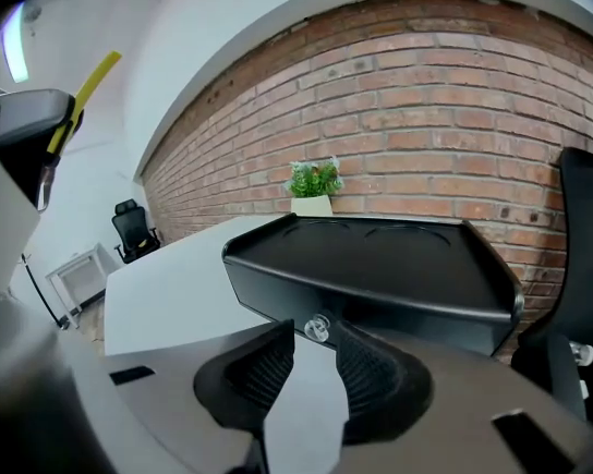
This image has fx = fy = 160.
At what distance from the camera does the point at column 409, row 123 appear?
12.8 inches
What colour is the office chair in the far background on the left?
The chair is black.
What's the distance from my viewpoint to the point at column 432, row 225?
6.1 inches
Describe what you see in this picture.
A gripper's black fingers are in front of a dark, raised-edge unit on a white table, with a small potted plant and a brick wall behind it.
What depth does the camera see the point at column 348, row 209 at?
20.4 inches
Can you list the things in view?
I can see a black unit with raised edges, a potted plant, a white table, a brick wall, an office chair and my gripper's fingers.
Find the distance between the box at column 373, row 259 and the camera.
4.8 inches
